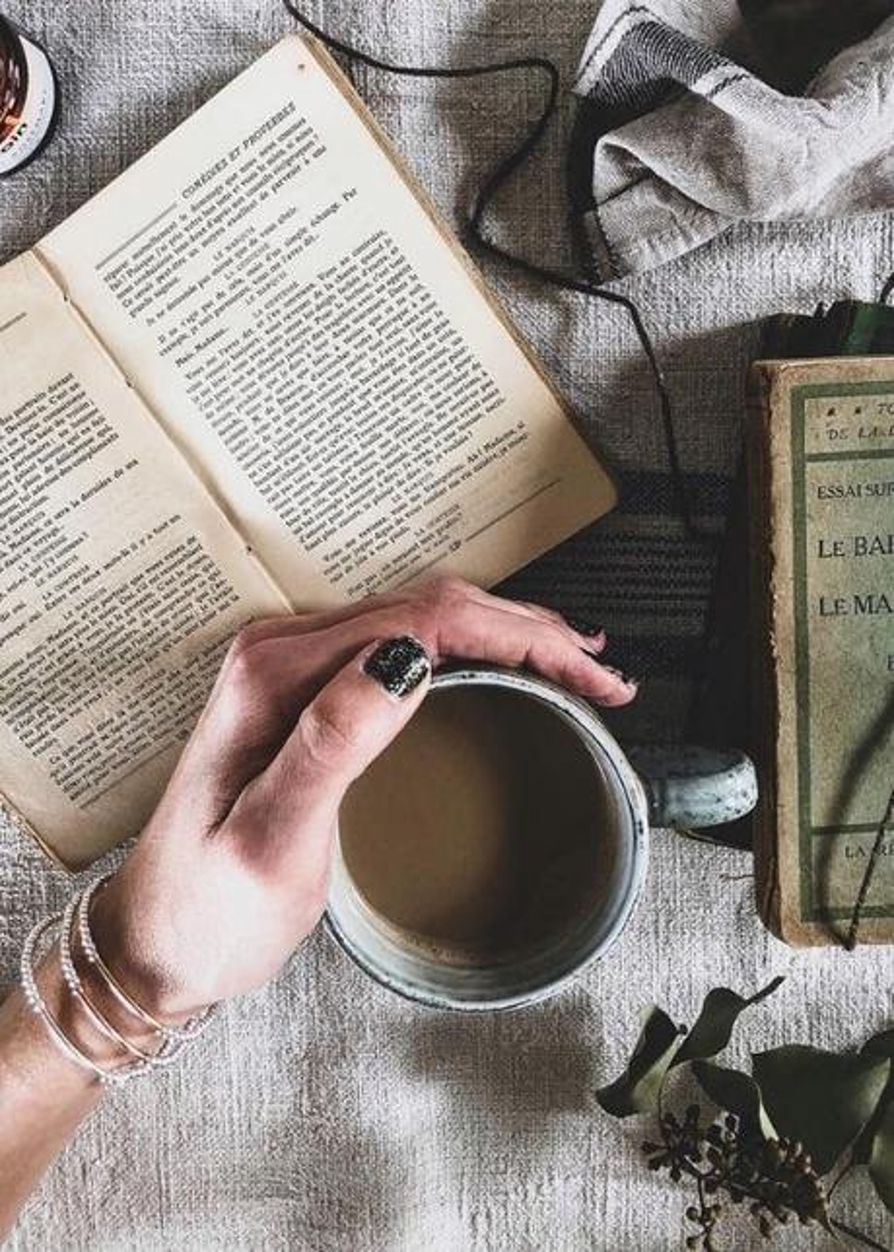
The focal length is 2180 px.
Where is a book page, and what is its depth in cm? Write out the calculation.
Position in the image: (325, 345)
Endpoints: (162, 142), (508, 570)
Size in the image = √((508 − 162)² + (570 − 142)²) = 550 px
Actual size ≈ 17.8 cm
Depth = focal length × actual size / size in the image = 2180 × 17.8 / 550 = 70.6 cm
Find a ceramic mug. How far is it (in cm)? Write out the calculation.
Position in the image: (603, 922)
Endpoints: (389, 988), (735, 751)
Size in the image = √((735 − 389)² + (988 − 751)²) = 419 px
Actual size ≈ 12.1 cm
Depth = focal length × actual size / size in the image = 2180 × 12.1 / 419 = 63.0 cm
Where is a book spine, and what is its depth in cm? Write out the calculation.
Position in the image: (762, 644)
Endpoints: (758, 364), (774, 932)
Size in the image = √((774 − 758)² + (932 − 364)²) = 568 px
Actual size ≈ 17.4 cm
Depth = focal length × actual size / size in the image = 2180 × 17.4 / 568 = 66.8 cm
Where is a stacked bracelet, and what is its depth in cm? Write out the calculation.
Position in the image: (88, 1004)
Endpoints: (37, 924), (154, 1068)
Size in the image = √((154 − 37)² + (1068 − 924)²) = 186 px
Actual size ≈ 5.8 cm
Depth = focal length × actual size / size in the image = 2180 × 5.8 / 186 = 68.0 cm
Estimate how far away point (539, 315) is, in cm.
71.2
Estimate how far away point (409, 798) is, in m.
0.655
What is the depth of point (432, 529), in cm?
70.9
